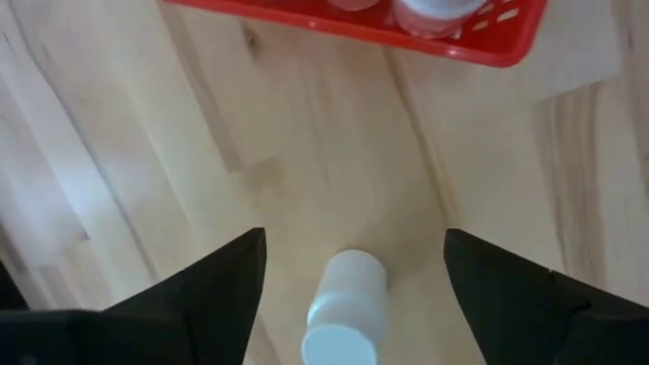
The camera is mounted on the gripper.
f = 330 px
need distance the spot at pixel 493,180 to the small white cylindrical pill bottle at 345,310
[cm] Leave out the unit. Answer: 10.7
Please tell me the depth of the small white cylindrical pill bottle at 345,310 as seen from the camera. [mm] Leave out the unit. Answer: 155
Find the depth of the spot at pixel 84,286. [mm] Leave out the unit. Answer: 263
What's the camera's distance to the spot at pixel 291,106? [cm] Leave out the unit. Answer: 19.2
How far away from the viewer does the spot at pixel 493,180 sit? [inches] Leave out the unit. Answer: 7.1
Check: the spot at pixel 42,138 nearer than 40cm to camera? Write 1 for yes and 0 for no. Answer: 1
